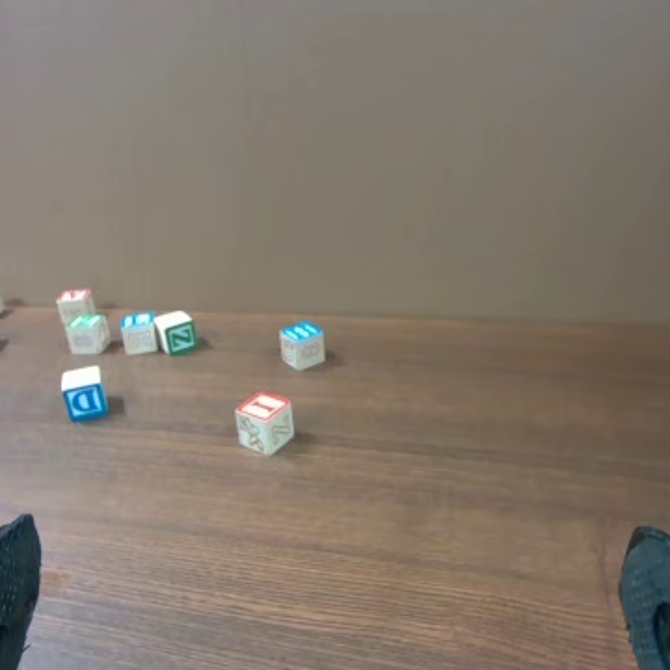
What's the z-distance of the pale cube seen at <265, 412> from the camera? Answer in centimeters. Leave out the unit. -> 41.9
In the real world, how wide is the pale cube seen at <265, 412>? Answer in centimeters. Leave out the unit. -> 3.9
